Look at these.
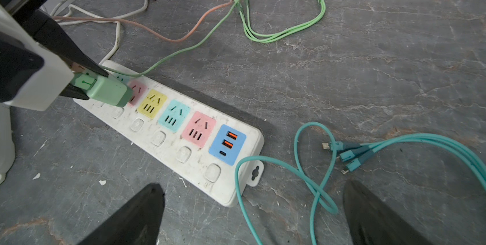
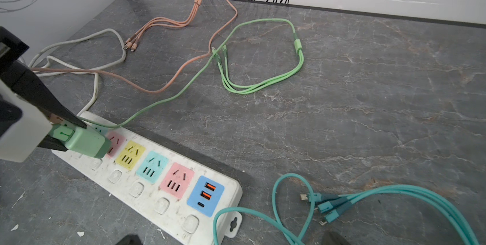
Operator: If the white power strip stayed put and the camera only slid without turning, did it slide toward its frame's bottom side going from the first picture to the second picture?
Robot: No.
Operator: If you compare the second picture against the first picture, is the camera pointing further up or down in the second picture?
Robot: Up.
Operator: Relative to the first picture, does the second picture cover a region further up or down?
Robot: Up.
